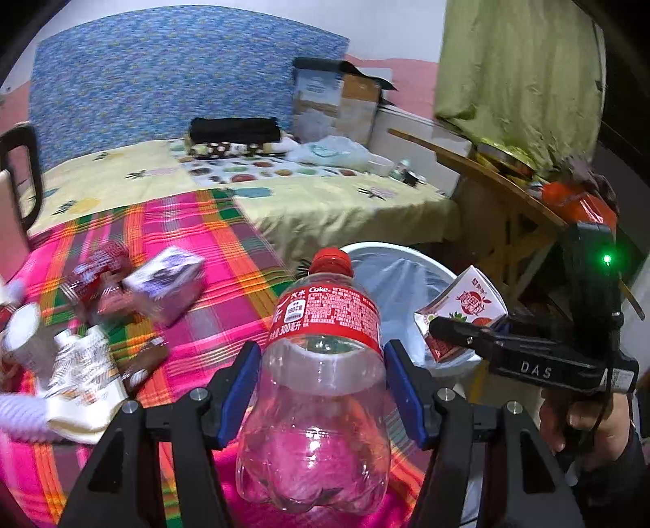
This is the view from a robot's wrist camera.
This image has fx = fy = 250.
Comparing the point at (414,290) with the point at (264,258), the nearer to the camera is the point at (264,258).
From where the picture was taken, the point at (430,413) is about 7.0 centimeters away.
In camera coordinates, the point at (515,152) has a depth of 71.3 centimeters.
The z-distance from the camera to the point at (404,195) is 94.0 centimeters.
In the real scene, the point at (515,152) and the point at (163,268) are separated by 121.1 centimeters, point to point.
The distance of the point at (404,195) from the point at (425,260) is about 65.4 centimeters.
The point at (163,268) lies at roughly 20.4 centimeters from the camera.
